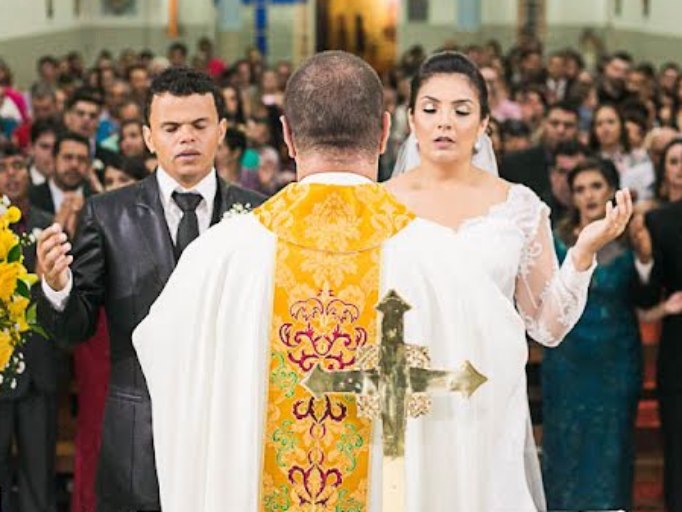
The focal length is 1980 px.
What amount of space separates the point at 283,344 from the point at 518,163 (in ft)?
16.3

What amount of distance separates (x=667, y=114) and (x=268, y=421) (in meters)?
10.9

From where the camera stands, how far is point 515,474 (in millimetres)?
5777

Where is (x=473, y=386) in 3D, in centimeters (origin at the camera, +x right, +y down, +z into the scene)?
(25, 24, 370)

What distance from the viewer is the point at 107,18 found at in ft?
112

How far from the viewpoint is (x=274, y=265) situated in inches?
172

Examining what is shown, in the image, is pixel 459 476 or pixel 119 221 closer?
pixel 459 476

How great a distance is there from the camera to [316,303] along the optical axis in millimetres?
4361

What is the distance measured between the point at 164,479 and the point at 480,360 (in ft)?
2.46

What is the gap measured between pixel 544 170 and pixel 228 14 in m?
22.0

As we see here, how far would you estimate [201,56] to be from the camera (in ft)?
83.7

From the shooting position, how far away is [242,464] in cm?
430

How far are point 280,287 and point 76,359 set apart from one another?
3752 millimetres

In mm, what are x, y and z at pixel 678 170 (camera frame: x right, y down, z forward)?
(1680, -424, 9835)

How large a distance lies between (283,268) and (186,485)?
20.4 inches

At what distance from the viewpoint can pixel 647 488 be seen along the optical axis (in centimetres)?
904

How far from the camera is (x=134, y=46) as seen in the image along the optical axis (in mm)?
34205

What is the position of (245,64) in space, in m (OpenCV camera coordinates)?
(-1.03, -2.06, 21.30)

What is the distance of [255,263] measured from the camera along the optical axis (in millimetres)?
4351

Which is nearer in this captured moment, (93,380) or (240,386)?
(240,386)

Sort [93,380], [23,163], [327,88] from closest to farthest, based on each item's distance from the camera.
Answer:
[327,88] < [93,380] < [23,163]

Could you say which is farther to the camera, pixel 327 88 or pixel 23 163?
pixel 23 163

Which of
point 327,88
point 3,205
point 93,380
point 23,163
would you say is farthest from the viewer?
point 23,163
